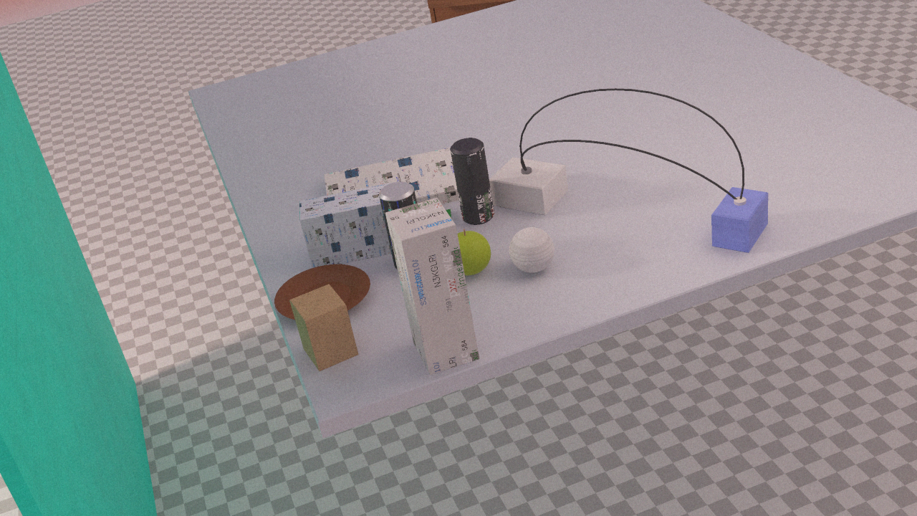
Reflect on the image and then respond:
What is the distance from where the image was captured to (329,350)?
1.437m

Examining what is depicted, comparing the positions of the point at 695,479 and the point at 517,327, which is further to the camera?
the point at 695,479

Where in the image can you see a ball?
(531, 249)

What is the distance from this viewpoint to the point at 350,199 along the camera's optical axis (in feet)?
5.405

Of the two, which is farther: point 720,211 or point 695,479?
point 695,479

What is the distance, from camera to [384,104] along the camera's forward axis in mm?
2160

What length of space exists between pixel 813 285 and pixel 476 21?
1052 mm

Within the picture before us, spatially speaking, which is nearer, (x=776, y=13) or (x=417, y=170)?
(x=417, y=170)

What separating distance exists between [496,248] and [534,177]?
0.146 m

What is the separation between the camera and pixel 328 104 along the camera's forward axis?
7.215 feet

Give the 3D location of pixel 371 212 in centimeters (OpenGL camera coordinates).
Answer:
(-13.4, 7.0, -162.7)

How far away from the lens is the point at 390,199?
5.077ft

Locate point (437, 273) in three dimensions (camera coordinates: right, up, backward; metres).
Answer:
(-0.026, -0.019, -1.327)

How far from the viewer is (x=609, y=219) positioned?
166.0 cm

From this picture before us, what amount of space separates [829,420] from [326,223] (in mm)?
1217

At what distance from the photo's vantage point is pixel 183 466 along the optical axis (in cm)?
241.4

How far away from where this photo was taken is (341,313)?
4.658ft

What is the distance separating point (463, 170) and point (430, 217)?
33.9 centimetres
